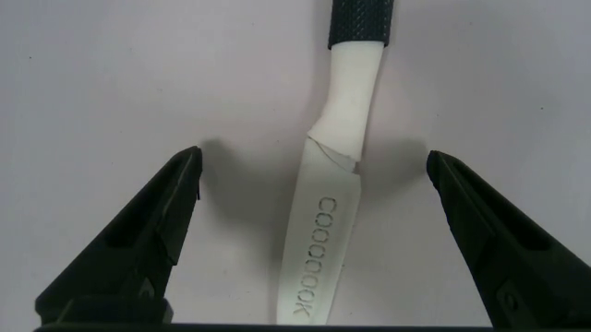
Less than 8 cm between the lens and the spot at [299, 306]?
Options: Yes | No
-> No
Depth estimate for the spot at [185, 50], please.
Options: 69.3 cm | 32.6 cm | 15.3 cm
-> 15.3 cm
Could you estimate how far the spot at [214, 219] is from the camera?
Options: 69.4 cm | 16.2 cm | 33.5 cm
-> 16.2 cm
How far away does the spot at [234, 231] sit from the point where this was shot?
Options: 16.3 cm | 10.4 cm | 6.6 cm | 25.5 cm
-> 16.3 cm
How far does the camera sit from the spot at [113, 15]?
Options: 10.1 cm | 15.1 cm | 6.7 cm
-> 15.1 cm
